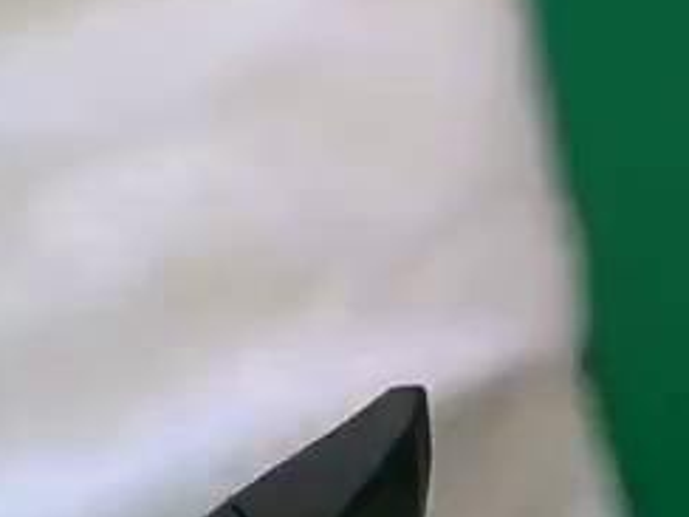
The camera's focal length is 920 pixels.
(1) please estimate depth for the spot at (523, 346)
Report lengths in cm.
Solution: Roughly 15.9 cm.
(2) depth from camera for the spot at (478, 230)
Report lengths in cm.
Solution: Roughly 16.6 cm.
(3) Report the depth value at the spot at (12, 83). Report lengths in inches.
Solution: Roughly 7.5 in.
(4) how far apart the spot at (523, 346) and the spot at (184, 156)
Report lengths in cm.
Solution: Roughly 7.3 cm.
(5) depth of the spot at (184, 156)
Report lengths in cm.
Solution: Roughly 18.0 cm.
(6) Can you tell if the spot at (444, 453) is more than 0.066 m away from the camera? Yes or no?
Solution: Yes.
